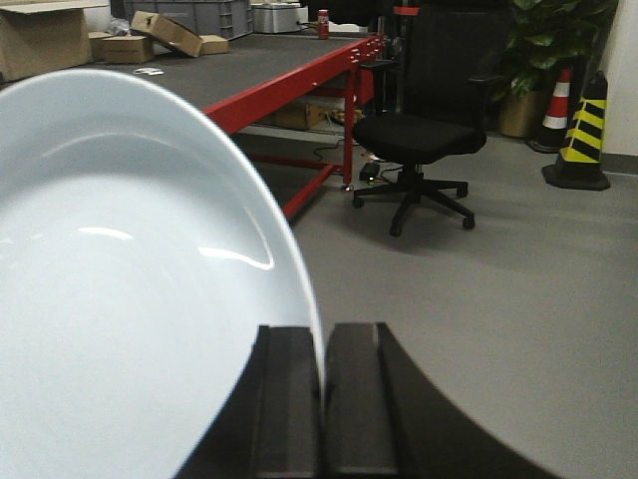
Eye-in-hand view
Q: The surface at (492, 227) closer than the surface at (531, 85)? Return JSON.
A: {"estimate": true}
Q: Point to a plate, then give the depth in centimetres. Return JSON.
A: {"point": [120, 299], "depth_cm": 16}
